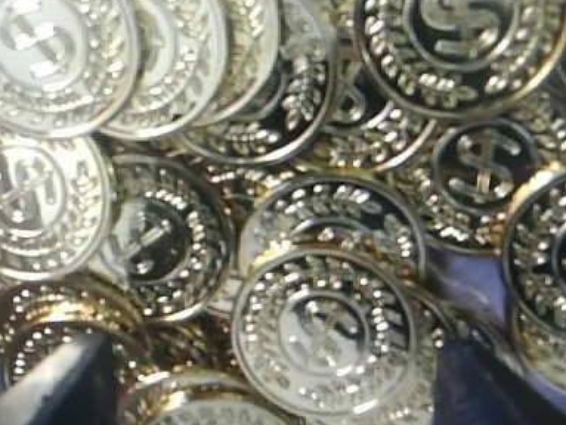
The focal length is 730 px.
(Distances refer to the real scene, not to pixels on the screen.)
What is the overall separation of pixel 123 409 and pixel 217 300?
2.9 cm

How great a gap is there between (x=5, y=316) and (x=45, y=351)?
0.010 m

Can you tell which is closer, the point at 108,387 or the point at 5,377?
the point at 108,387

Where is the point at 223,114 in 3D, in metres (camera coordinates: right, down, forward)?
(-0.010, -0.016, 0.121)

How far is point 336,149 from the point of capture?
0.122 m

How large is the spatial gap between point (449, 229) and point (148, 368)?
6.2 cm

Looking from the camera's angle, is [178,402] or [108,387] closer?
[108,387]

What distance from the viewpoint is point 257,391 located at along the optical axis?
0.137 meters

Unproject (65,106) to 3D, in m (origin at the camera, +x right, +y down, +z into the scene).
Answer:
(-0.036, -0.018, 0.121)

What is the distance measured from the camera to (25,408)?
89 mm

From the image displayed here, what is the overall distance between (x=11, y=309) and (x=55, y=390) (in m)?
0.051

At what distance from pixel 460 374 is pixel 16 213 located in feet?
0.267

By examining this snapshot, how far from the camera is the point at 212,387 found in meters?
0.138

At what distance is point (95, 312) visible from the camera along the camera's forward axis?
0.136 meters

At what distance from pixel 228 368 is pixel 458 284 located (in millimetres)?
45

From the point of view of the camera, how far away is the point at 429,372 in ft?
0.422

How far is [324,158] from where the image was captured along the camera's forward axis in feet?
0.404

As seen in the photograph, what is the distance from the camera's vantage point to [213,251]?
5.17 inches

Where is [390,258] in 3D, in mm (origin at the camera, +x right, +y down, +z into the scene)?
(19, 8, 126)

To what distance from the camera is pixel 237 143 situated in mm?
124
